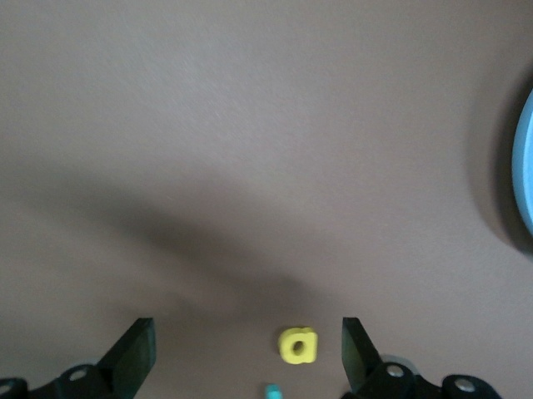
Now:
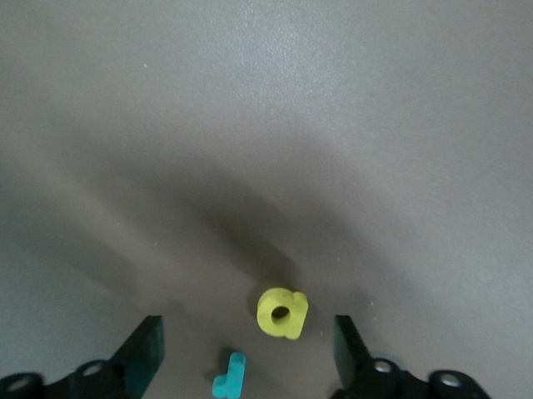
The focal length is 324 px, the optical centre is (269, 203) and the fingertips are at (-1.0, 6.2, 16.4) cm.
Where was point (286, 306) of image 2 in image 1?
[301, 340]
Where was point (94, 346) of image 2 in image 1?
out of view
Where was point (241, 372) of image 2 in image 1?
[277, 397]
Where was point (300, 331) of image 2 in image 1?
[315, 355]
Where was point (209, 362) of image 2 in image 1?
[250, 395]
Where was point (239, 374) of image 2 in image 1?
out of view
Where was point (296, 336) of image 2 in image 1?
[313, 359]
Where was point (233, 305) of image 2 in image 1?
[261, 350]
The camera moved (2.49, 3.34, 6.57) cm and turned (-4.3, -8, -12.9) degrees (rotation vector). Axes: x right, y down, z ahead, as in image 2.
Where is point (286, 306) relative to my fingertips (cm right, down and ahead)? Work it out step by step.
Match in image 1: (301, 340)
Lens distortion: small
With the camera's turn undone = (301, 340) rotated by (4.3, 8, 12.9) degrees = (317, 323)
Parallax in x = 317 - 286 = 31 px
Pixels from centre = 317 - 269 = 48 px
Depth = (focal length · move right - pixels from centre · move ahead) / parallax = (324 · 2.49 - 48 · 6.57) / 31 = (806.76 - 315.36) / 31 = 491.4 / 31 = 15.9 cm
Right of the camera = (x - centre x) · depth / focal length = (286 - 269) · 15.9 / 324 = 0.8 cm
Down from the camera = (y - centre y) · depth / focal length = (306 - 203) · 15.9 / 324 = 5.1 cm
From the fingertips = (right, down, depth) - fingertips = (0.8, 5.1, 15.9) - (-1.0, 6.2, 16.4) = (1.8, -1.1, -0.5) cm
Between the fingers? maybe
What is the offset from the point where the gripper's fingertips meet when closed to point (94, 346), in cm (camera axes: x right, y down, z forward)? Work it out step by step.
Match in image 1: out of view, so can't triangulate
Estimated depth ≈ 17.9 cm
Right of the camera ≈ -9.8 cm
Down from the camera ≈ 8.0 cm
From the fingertips = (right, down, depth) - fingertips = (-9.8, 8.0, 17.9) - (-1.0, 6.2, 16.4) = (-8.8, 1.8, 1.5) cm
Between the fingers? no
